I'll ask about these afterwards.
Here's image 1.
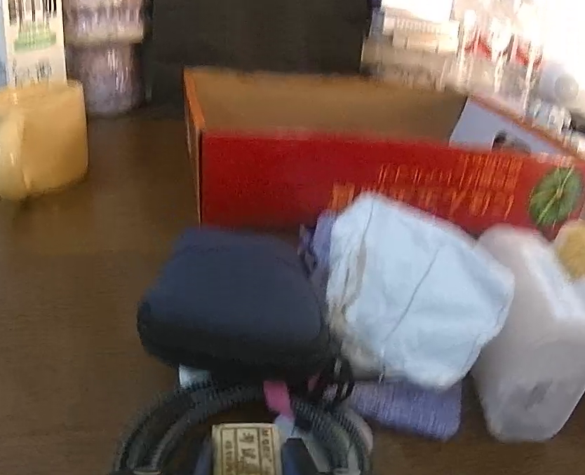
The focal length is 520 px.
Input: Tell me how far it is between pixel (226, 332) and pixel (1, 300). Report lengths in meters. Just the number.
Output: 0.171
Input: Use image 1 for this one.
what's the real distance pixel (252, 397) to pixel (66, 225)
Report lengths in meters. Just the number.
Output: 0.226
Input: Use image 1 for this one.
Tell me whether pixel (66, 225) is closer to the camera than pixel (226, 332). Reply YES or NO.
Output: NO
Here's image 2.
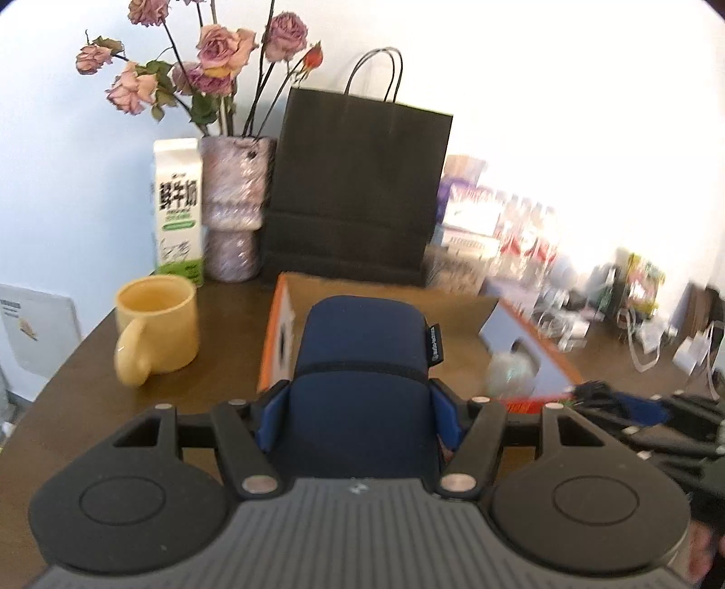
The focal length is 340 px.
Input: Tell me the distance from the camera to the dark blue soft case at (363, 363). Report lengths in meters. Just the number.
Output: 0.140
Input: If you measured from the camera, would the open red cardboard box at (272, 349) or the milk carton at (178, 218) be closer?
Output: open red cardboard box
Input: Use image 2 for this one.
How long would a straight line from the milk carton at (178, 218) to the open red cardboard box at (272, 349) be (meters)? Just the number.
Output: 0.293
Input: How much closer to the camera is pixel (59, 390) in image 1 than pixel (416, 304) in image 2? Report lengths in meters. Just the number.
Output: 0.267
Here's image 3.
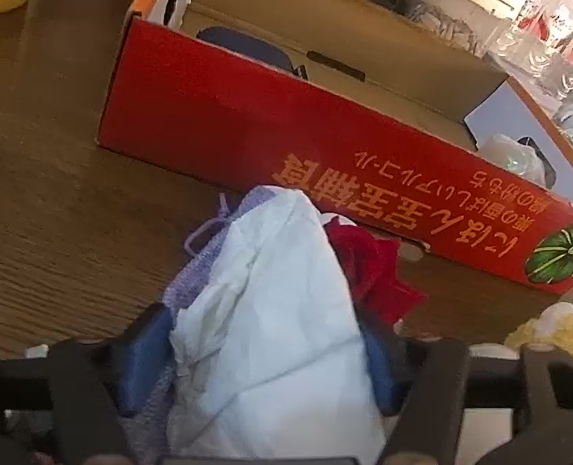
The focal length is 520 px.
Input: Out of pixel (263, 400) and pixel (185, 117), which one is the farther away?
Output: pixel (185, 117)
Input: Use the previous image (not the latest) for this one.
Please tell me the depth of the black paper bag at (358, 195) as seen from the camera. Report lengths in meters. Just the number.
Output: 0.500
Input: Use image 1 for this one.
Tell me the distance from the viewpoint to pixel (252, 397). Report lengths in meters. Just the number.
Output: 0.195
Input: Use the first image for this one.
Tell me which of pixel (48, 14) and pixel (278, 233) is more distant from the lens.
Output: pixel (48, 14)
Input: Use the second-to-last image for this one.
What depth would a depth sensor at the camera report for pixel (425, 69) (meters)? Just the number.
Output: 0.506
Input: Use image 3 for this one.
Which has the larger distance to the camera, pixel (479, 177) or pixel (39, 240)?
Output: pixel (479, 177)
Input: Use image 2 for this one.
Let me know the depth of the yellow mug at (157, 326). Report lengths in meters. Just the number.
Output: 0.292
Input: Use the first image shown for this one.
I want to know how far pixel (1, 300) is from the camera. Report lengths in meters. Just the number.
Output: 0.265
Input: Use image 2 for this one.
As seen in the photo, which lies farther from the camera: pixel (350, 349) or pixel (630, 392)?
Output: pixel (630, 392)
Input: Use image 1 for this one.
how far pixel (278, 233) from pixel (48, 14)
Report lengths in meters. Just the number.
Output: 0.395
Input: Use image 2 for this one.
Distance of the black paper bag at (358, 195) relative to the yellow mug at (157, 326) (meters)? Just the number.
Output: 0.344
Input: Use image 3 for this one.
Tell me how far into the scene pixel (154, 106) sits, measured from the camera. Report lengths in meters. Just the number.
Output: 0.221
